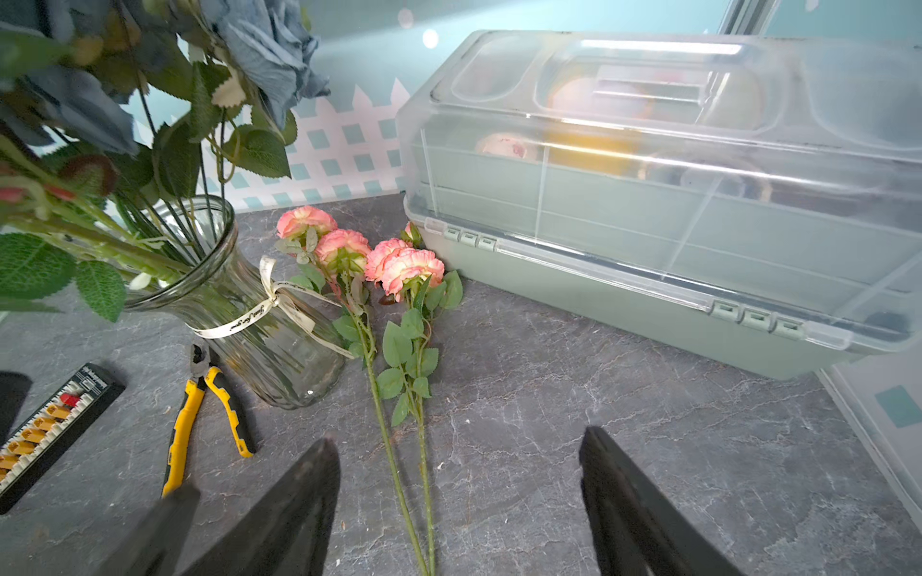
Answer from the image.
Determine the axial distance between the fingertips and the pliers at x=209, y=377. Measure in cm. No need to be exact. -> 24
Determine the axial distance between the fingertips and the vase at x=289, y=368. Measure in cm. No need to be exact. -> 18
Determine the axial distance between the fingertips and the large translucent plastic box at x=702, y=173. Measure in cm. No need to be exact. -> 16
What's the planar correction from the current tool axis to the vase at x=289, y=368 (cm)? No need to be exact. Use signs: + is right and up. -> [-16, -13]
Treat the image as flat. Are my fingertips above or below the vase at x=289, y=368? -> below
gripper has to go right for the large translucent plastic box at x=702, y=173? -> yes
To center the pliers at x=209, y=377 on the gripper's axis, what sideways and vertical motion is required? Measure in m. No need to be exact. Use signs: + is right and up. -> [-0.30, -0.19]
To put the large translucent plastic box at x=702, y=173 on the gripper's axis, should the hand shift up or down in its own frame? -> up
